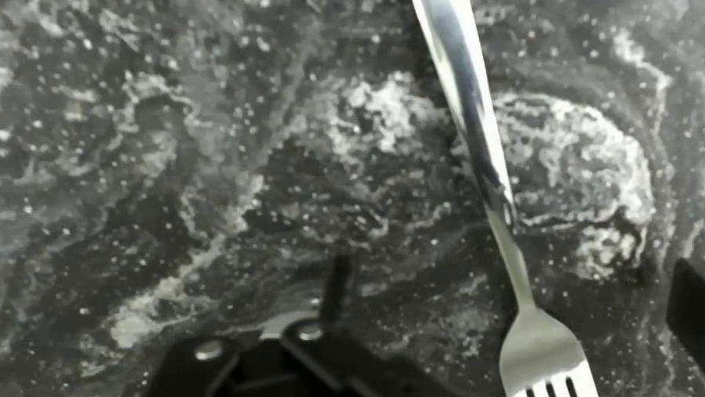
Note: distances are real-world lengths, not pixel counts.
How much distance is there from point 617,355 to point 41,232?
0.170m

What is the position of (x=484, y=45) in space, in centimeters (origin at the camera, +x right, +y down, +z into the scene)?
(3.3, -3.8, 14.1)

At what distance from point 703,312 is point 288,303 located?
0.111 meters

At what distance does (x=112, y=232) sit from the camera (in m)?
0.162

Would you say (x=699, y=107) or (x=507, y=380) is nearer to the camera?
(x=699, y=107)

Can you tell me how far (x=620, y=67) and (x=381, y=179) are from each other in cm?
6.8

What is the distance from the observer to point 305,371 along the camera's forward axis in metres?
0.108

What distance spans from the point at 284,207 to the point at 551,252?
0.251 ft

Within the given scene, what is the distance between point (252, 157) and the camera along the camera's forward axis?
0.154m

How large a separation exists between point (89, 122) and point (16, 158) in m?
0.022

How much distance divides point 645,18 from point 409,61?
0.059m

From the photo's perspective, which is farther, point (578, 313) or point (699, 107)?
point (578, 313)

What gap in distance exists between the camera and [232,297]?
0.550 ft

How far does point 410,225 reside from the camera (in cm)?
15.8

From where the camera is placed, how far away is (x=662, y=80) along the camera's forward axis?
5.59 inches

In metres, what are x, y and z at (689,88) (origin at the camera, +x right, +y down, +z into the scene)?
(0.087, -0.029, 0.142)

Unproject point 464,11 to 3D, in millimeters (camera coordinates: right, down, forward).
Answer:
(26, -43, 133)

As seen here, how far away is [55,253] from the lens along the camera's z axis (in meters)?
0.165

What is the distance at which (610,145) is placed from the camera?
148mm

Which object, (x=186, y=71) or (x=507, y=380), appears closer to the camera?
(x=186, y=71)

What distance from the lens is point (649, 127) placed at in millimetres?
146
